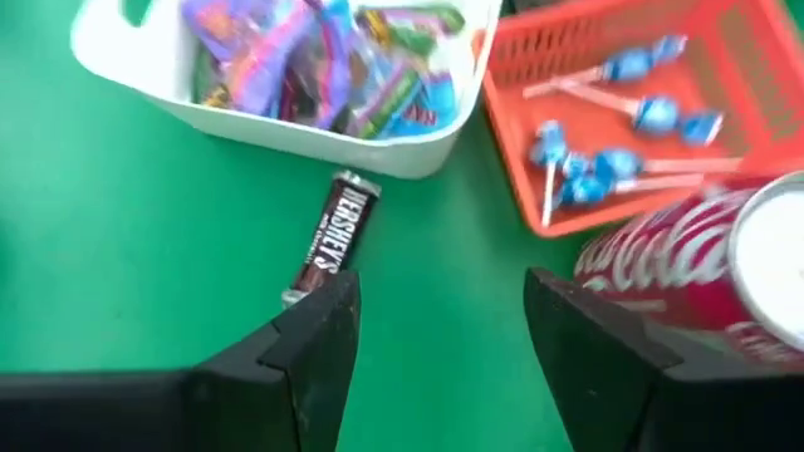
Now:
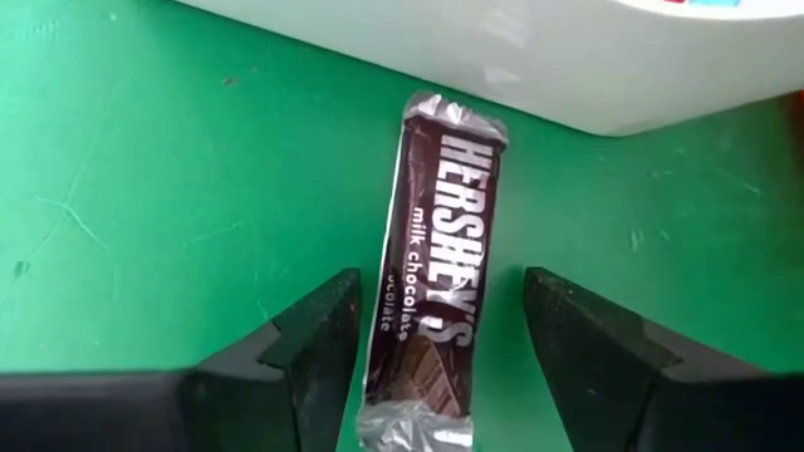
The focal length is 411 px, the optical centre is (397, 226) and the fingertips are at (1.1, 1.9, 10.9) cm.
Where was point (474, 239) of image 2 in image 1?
[349, 232]
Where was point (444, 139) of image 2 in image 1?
[345, 189]
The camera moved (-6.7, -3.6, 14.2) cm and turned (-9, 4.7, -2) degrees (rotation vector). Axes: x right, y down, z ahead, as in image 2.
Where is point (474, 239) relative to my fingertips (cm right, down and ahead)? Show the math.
In image 1: (349, 232)
Lens distortion: small
Corrected for the turn = (349, 232) rotated by (9, -4.7, 2) degrees = (315, 164)
Parallax in x = 315 - 474 = -159 px
Pixels from centre = 315 - 397 = -82 px
Depth = (focal length * move right - pixels from centre * move ahead) / parallax = (411 * (-6.7) - (-82) * 14.2) / (-159) = (-2753.7 - (-1164.4)) / (-159) = -1589.3 / (-159) = 10.0 cm
Right of the camera = (x - centre x) * depth / focal length = (474 - 397) * 10.0 / 411 = 1.9 cm
Down from the camera = (y - centre y) * depth / focal length = (239 - 226) * 10.0 / 411 = 0.3 cm
From the fingertips = (right, down, depth) - fingertips = (1.9, 0.3, 10.0) - (1.1, 1.9, 10.9) = (0.8, -1.6, -0.9) cm
Between the fingers? maybe
